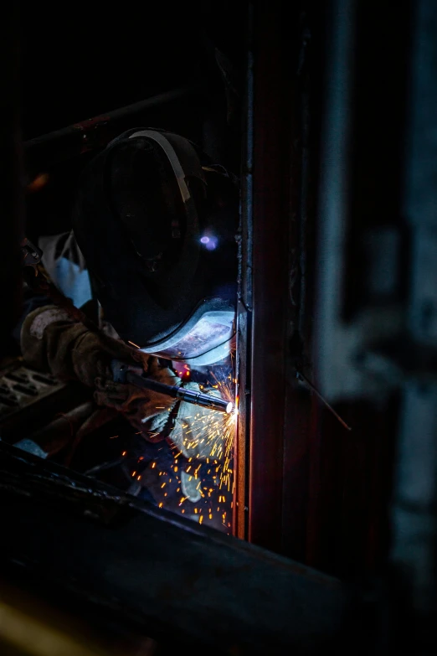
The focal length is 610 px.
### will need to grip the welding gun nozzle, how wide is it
1.8 centimetres

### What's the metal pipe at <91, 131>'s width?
4.5 centimetres

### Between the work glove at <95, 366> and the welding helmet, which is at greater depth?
the work glove

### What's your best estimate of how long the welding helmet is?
29.6 centimetres

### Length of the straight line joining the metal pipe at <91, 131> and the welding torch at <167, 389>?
42.0 centimetres

